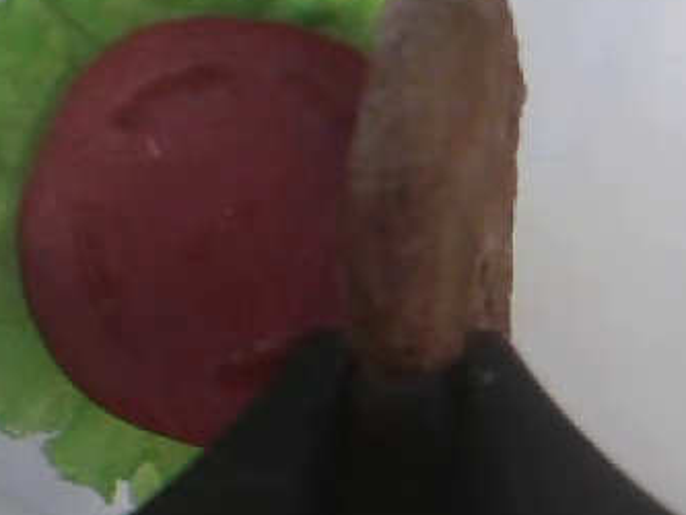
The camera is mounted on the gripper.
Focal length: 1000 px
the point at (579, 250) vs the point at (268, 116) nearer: The point at (268, 116).
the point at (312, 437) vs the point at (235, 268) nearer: The point at (312, 437).
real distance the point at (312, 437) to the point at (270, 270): 10.5 centimeters.
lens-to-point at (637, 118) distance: 21.7 centimeters.
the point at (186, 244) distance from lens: 19.4 centimeters.
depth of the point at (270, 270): 19.5 centimeters.
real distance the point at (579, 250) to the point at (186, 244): 8.8 centimeters.
